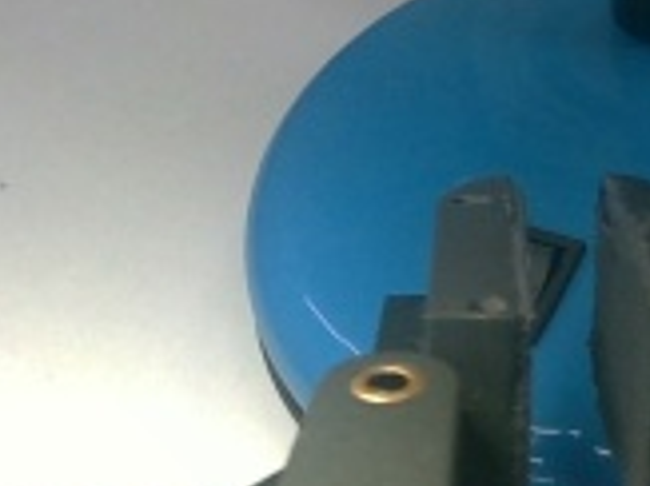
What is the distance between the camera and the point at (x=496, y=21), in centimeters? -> About 17.8 centimeters
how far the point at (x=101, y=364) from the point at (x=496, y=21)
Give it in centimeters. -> About 10.6 centimeters
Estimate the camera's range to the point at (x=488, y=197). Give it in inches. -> About 3.9 inches
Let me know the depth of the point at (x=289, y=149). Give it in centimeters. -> About 17.3 centimeters
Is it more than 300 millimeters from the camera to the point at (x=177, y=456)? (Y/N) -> N
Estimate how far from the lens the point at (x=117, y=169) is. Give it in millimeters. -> About 222 millimeters
